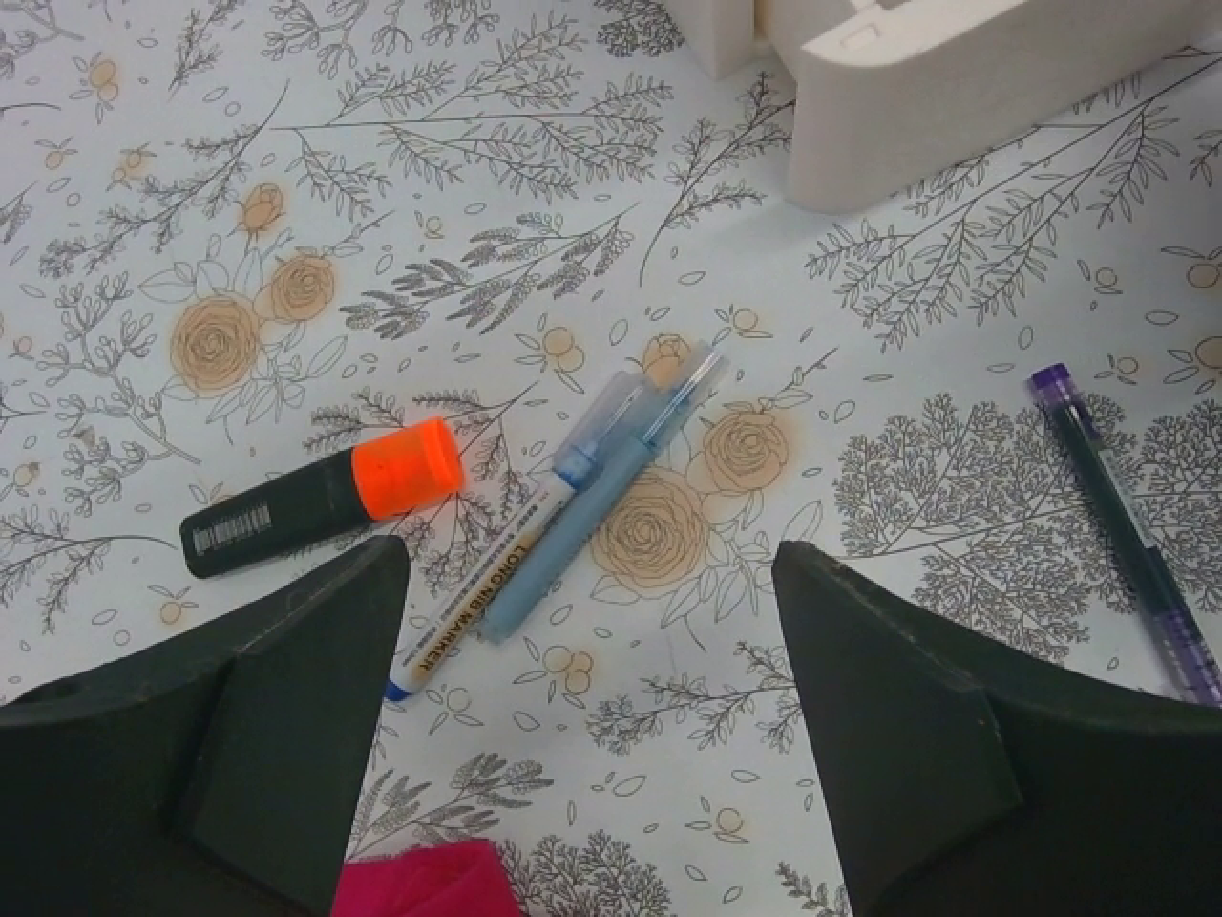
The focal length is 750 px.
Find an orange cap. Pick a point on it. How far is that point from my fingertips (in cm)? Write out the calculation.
Where the fingertips would meet: at (589, 556), depth ~ 14.9 cm
Orange cap: at (405, 469), depth ~ 24.7 cm
Forward = object depth - fingertip depth = 24.7 - 14.9 = 9.8 cm
Right of the fingertips ~ -6.1 cm
Down from the fingertips ~ -1.7 cm
Distance = sqrt(forward**2 + right**2 + down**2) = sqrt(9.8**2 + (-6.1)**2 + (-1.7)**2) = 11.7 cm
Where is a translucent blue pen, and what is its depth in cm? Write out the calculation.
Pixel: (659, 415)
Edges: (481, 631), (711, 350)
Size in the image = sqrt((711 - 481)**2 + (631 - 350)**2) = 363 px
Actual size ~ 11.7 cm
Distance = focal length * actual size / size in the image = 750 * 11.7 / 363 = 24.2 cm
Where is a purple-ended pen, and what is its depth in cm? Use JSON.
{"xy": [1138, 558], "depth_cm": 21.0}
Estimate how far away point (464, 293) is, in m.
0.27
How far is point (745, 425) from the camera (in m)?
0.24
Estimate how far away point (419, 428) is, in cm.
25.0
